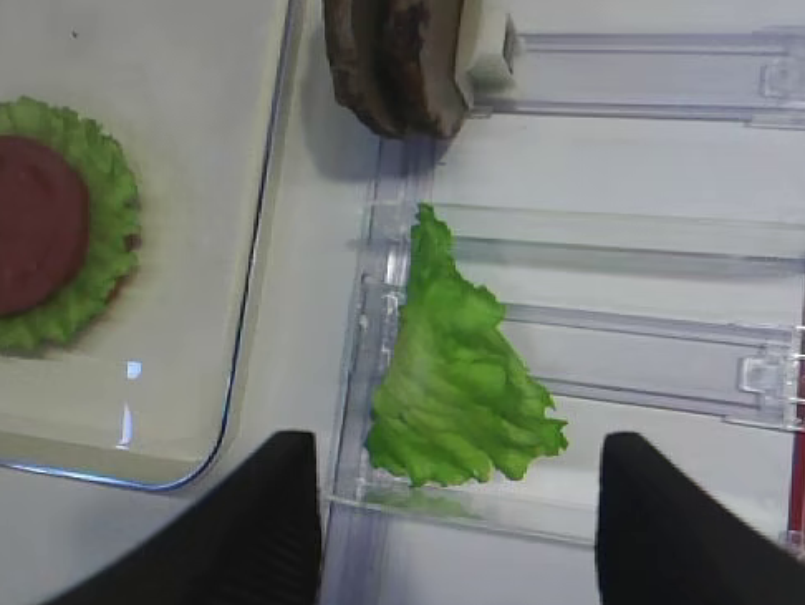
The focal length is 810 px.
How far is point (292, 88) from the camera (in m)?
0.37
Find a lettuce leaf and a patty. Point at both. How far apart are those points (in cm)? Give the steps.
Lettuce leaf: at (457, 405), depth ~ 27.4 cm
Patty: at (9, 203), depth ~ 35.8 cm
Difference across the image ~ 21.3 cm
Depth difference = 35.8 - 27.4 = 8.4 cm
Total distance = sqrt(difference across the image**2 + depth difference**2) = sqrt(21.3**2 + 8.4**2) = 22.9 cm
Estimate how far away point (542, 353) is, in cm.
32.6
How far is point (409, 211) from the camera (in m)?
0.35
